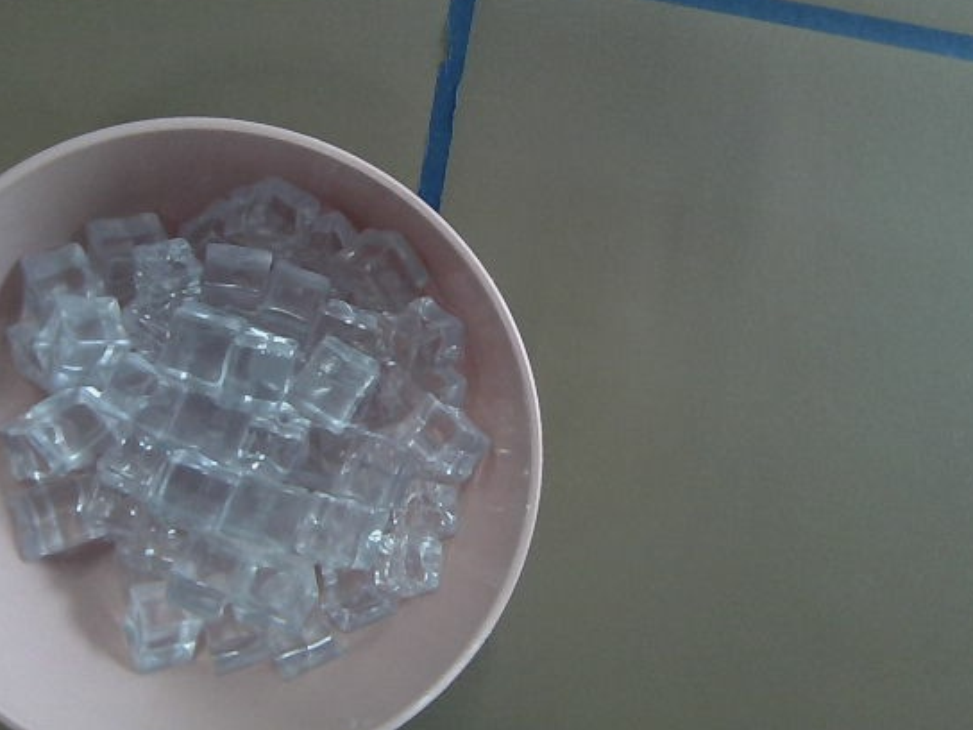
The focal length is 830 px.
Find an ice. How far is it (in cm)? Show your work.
Position in the image: (163, 634)
Edge pixels: (153, 582), (172, 664)
Size in the image = √((172 - 153)² + (664 - 582)²) = 84 px
True size ≈ 3.0 cm
Distance = focal length × true size / size in the image = 830 × 3.0 / 84 = 29.6 cm
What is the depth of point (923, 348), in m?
0.352
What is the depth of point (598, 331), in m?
0.346
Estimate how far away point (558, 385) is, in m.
0.346
